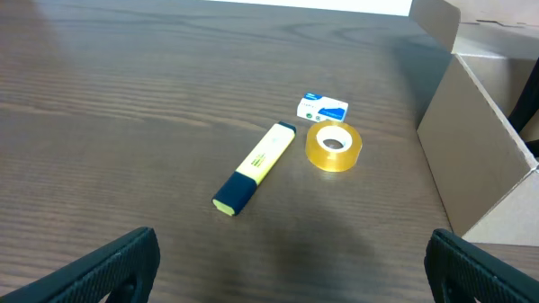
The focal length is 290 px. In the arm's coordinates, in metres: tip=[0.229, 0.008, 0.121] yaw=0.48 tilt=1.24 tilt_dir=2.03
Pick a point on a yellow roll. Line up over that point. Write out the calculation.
Yellow roll: pixel (330, 159)
Spot straight below the gripper: below the picture
Gap right in the picture ≈ 0.048 m
Gap up in the picture ≈ 0.143 m
Picture right, in the arm's axes = (cos(yaw), sin(yaw)) = (cos(0.48), sin(0.48)) = (0.887, 0.462)
Picture up, in the arm's axes = (-sin(yaw), cos(yaw)) = (-0.462, 0.887)
Move = gap right * picture right + gap up * picture up = 0.048 * (0.887, 0.462) + 0.143 * (-0.462, 0.887) = (-0.023, 0.149) m
Goal = tip + move = (0.229, 0.008) + (-0.023, 0.149) = (0.206, 0.157) m
Length of the move = sqrt((-0.023)^2 + 0.149^2) = 0.151 m
Lined up before moving (within 0.02 m)? 0.151 >= 0.02, so no
